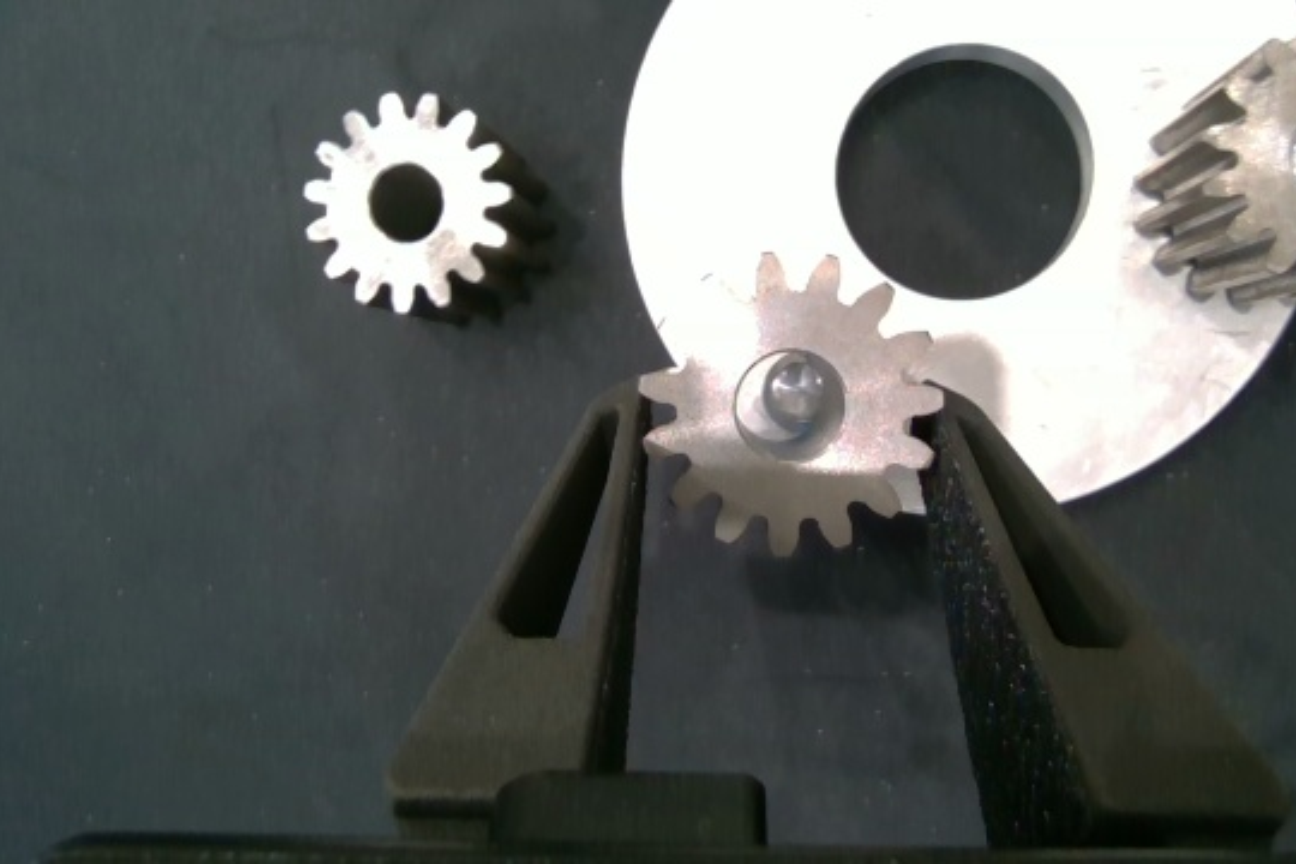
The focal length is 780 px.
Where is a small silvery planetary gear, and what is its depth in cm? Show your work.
Location: (793, 392)
Edge pixels: (767, 255), (811, 520)
Size in the image = sqrt((811 - 767)^2 + (520 - 255)^2) = 269 px
Real size ≈ 3.8 cm
Distance from the camera = focal length * real size / size in the image = 780 * 3.8 / 269 = 11.0 cm
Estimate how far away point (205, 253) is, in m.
0.179
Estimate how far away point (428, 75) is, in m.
0.172
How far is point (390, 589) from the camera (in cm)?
17.9
